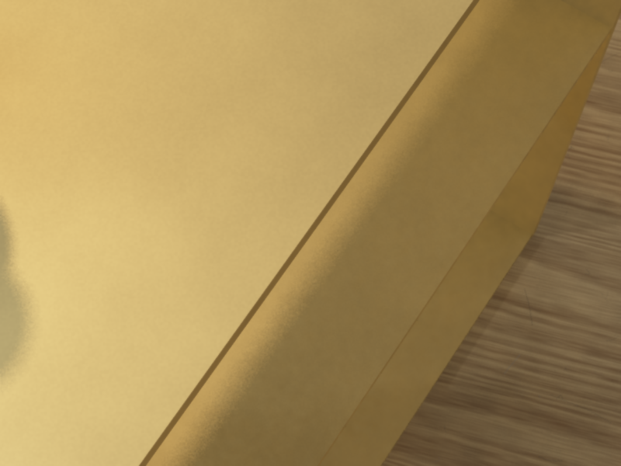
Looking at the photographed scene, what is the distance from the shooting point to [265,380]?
549 mm

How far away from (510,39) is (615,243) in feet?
0.913

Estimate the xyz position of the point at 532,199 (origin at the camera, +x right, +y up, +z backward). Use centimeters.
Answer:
(13.1, 2.0, -80.2)

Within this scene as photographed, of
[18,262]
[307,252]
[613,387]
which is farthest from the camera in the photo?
[613,387]

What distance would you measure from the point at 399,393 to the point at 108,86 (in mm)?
522

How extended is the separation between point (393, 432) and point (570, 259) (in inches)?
6.18

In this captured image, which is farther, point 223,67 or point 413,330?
point 413,330

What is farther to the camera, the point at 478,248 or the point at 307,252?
the point at 478,248

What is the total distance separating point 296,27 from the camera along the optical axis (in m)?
0.318

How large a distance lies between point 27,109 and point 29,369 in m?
0.062

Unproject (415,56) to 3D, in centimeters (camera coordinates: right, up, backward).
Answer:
(2.4, 4.1, -31.4)

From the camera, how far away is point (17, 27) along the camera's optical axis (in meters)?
0.319

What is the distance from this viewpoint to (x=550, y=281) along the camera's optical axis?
838 millimetres

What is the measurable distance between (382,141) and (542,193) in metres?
0.225

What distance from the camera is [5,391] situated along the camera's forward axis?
287 mm

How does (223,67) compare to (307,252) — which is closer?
(223,67)

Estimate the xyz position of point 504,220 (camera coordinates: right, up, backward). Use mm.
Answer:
(122, 8, -848)

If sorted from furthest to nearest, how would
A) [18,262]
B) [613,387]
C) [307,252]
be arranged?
1. [613,387]
2. [307,252]
3. [18,262]

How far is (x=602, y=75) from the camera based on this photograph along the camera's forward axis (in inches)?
35.03

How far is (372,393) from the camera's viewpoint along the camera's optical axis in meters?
0.808

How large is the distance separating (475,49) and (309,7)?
29.5cm

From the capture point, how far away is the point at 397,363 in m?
0.815

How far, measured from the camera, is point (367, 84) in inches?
12.28
